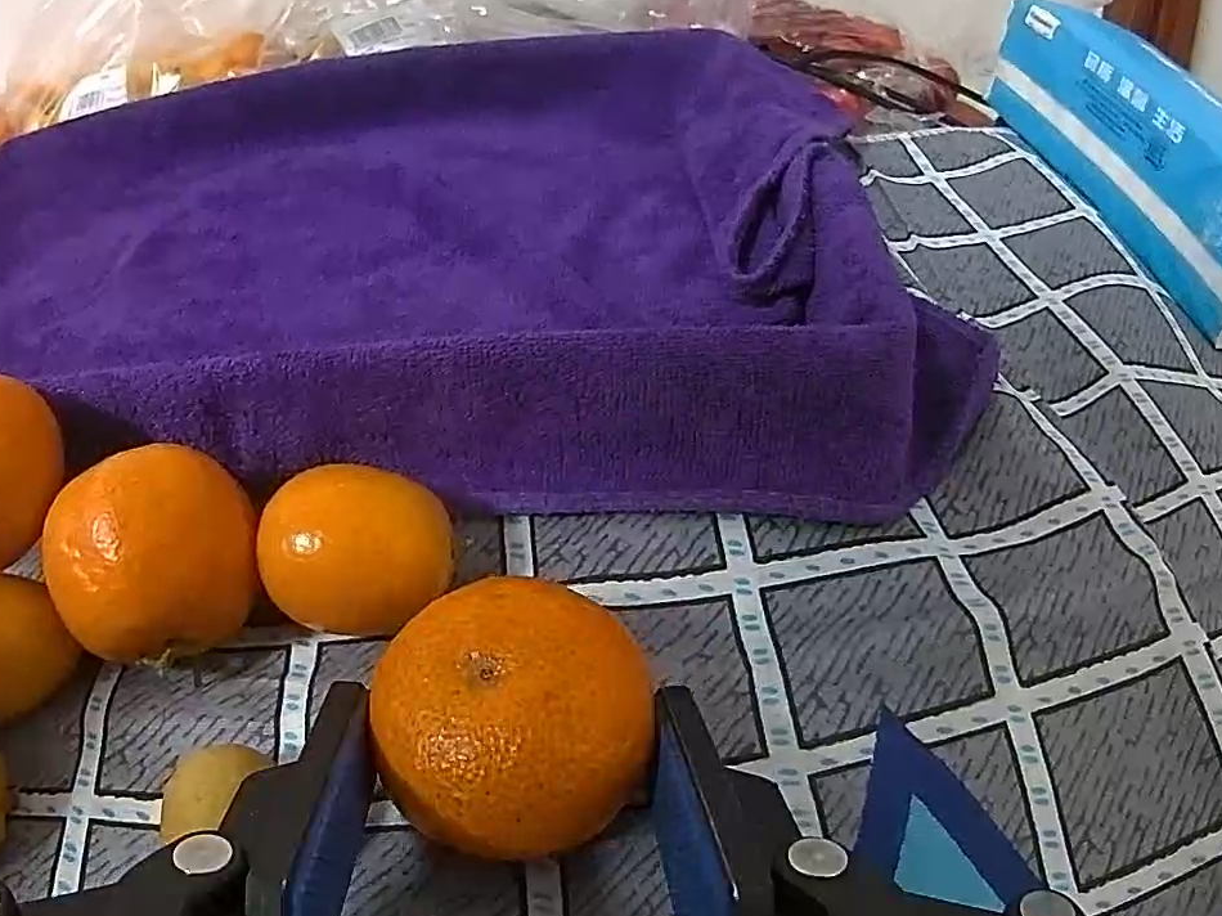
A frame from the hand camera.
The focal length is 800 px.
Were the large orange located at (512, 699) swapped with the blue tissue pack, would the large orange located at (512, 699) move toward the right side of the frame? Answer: Yes.
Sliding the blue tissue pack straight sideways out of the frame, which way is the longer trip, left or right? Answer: Left.
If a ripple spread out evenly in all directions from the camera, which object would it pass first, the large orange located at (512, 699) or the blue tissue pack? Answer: The large orange.
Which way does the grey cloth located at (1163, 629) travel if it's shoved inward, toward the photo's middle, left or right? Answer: Left.
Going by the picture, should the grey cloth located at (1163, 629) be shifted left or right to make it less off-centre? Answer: Left.
